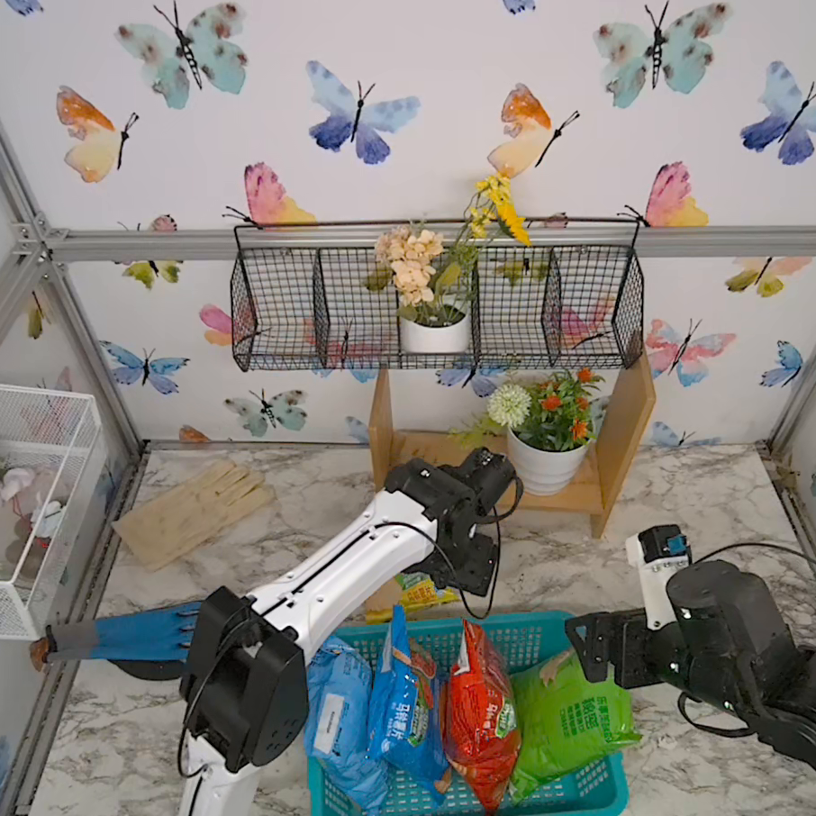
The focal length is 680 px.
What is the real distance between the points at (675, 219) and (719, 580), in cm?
64.8
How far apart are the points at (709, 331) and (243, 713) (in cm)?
93.9
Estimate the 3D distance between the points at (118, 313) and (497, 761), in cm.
86.2
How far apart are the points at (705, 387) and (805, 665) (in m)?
0.737
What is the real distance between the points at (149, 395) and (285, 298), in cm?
34.5
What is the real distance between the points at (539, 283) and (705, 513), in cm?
48.1
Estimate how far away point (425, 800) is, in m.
0.847
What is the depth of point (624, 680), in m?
0.616
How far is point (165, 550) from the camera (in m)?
1.083
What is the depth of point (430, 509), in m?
0.616
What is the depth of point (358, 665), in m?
0.772
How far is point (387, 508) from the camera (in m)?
0.614
